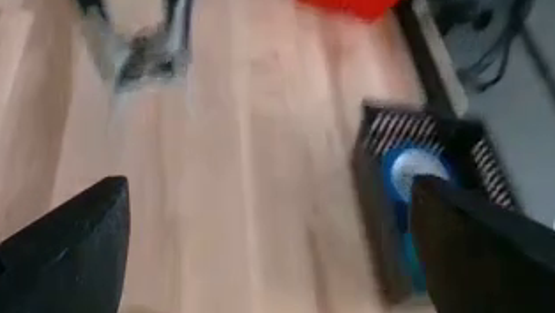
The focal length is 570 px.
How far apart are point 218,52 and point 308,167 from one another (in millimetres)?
135

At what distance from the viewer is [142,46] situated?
175 mm

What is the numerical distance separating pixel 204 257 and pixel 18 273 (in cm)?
32.4

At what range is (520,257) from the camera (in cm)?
7.9

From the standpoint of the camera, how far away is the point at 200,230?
396 millimetres

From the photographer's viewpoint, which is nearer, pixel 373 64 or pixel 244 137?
pixel 244 137

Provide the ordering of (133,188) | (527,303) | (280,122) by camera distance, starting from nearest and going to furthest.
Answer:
1. (527,303)
2. (133,188)
3. (280,122)

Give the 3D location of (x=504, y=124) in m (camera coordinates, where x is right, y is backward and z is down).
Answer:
(0.767, -2.023, -0.115)

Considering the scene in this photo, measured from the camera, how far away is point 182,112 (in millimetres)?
452

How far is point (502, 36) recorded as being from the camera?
1.905 metres

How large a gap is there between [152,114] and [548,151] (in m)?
1.864

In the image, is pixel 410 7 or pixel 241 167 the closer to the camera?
pixel 241 167

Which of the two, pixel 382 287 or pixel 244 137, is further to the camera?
pixel 244 137

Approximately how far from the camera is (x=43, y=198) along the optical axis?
14.53 inches

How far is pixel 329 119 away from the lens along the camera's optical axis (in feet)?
1.641

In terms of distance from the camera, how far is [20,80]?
0.417 meters

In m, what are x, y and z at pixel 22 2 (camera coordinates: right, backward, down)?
(-0.221, -0.464, -0.132)

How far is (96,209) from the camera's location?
8.7 cm

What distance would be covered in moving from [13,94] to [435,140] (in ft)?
1.106

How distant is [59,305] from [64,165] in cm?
34.1

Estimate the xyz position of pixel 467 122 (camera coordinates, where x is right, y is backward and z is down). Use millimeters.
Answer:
(151, -475, -28)

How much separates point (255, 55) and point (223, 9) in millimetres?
64

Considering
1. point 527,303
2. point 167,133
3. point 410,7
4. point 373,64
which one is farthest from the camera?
point 410,7
